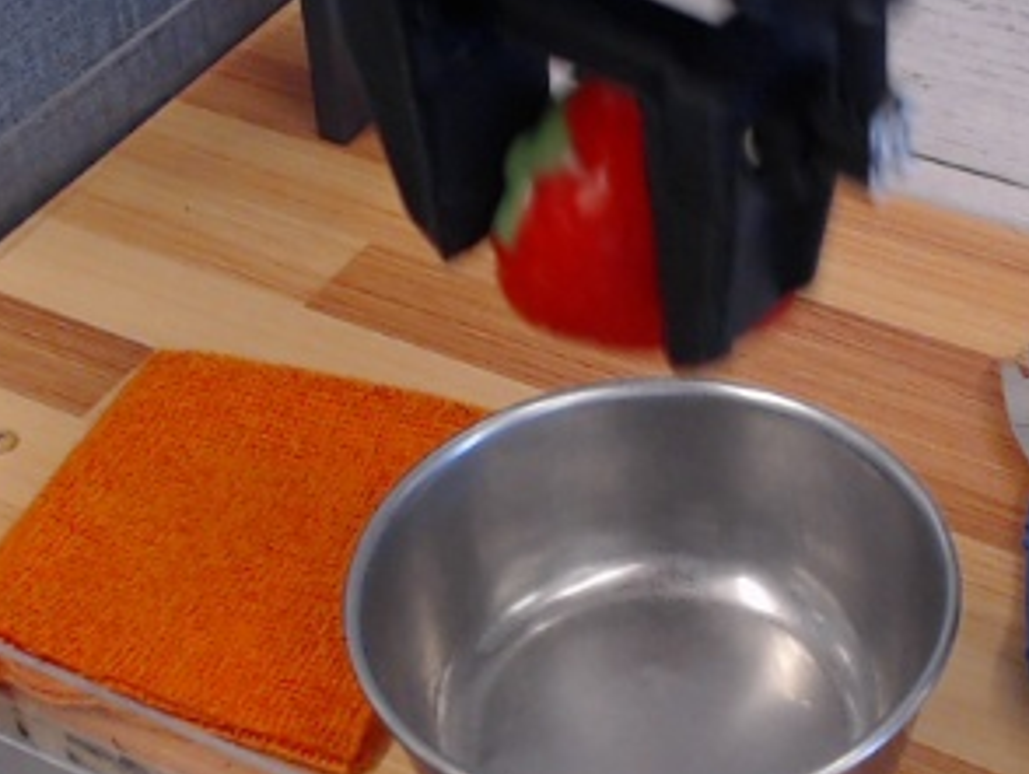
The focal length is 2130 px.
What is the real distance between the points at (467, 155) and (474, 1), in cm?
2.8
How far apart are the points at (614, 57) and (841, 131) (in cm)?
3.8
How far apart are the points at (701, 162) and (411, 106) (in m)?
0.058
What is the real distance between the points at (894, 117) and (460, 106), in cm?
7.6
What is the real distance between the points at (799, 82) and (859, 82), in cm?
1.0
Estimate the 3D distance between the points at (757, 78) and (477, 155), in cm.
7.0
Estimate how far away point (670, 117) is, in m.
0.269
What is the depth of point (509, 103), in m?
0.322
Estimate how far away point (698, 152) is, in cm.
26.9
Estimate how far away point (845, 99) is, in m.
0.264
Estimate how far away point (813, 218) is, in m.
0.300
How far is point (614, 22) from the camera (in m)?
0.280
